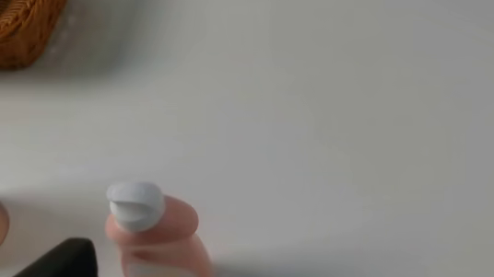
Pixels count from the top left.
Q1. In gripper coordinates, how is the pink bottle at 158,254 offset from the fingertips, in mm?
A1. Left: 78 millimetres, down: 128 millimetres, forward: 173 millimetres.

